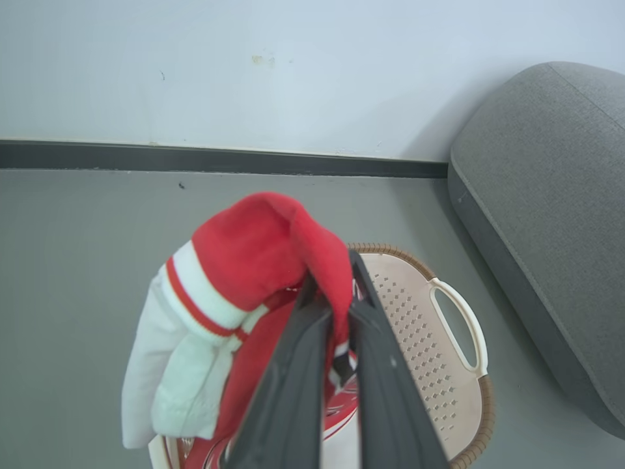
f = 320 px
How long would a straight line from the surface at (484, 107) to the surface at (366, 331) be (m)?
0.587 meters

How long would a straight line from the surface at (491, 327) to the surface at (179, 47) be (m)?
0.627 meters

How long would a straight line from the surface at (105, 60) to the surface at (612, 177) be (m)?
0.636 meters

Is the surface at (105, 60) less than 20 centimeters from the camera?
no

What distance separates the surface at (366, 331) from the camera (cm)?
7.3 centimeters

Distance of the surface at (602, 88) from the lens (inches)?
15.4 inches

